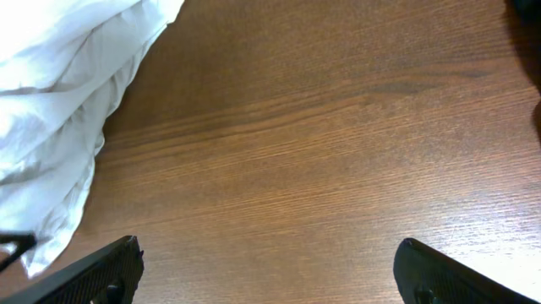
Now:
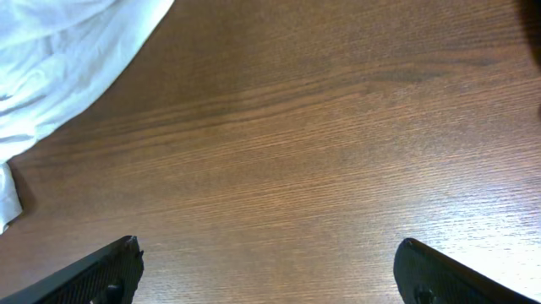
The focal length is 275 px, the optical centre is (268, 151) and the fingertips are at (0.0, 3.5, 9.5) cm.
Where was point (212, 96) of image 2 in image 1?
[219, 110]
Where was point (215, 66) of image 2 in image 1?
[221, 81]
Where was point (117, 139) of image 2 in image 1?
[129, 151]
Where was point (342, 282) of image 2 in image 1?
[347, 288]
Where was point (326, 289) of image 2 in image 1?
[331, 295]
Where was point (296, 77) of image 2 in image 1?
[298, 90]
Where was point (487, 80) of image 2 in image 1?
[480, 91]
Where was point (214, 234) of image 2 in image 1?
[221, 242]
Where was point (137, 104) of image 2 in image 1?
[148, 118]
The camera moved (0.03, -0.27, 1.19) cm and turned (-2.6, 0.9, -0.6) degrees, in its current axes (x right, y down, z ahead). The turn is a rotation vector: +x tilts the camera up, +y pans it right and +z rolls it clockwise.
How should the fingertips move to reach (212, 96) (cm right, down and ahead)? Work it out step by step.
Match in image 1: (219, 110)
Lens distortion: small
With the camera's turn undone = (219, 110) rotated by (2.6, -0.9, 0.6) degrees = (215, 96)
Disparity in x = 215 - 212 = 3 px, too small to triangulate
Depth by eye: about 27.0 cm
Right of the camera = (x - centre x) * depth / focal length = (212 - 268) * 27.0 / 275 = -5.5 cm
Down from the camera = (y - centre y) * depth / focal length = (96 - 151) * 27.0 / 275 = -5.4 cm
Offset = (right, down, depth) - fingertips = (-5.5, -5.4, 27.0) - (0.0, 3.5, 9.5) = (-5.5, -8.9, 17.5) cm
Between the fingers? no
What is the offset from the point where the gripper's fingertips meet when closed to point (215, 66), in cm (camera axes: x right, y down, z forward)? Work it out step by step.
Match in image 1: (221, 81)
Lens distortion: small
With the camera's turn undone = (221, 81) rotated by (2.6, -0.9, 0.6) degrees = (217, 67)
Disparity in x = 217 - 215 = 2 px, too small to triangulate
Depth by eye: about 26.8 cm
Right of the camera = (x - centre x) * depth / focal length = (215 - 268) * 26.8 / 275 = -5.2 cm
Down from the camera = (y - centre y) * depth / focal length = (66 - 151) * 26.8 / 275 = -8.3 cm
Offset = (right, down, depth) - fingertips = (-5.2, -8.3, 26.8) - (0.0, 3.5, 9.5) = (-5.2, -11.8, 17.3) cm
Between the fingers? no
